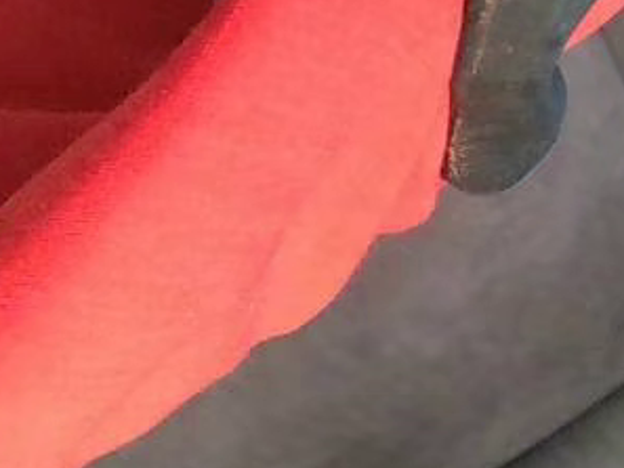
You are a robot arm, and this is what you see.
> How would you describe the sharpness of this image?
Soft and somewhat blurry
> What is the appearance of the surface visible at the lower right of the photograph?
A plain grey surface
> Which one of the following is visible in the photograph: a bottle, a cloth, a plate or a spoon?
Cloth
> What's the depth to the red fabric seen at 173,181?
Around 0.059m
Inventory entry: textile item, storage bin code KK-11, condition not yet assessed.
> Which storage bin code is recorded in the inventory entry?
The recorded storage bin code is KK-11.
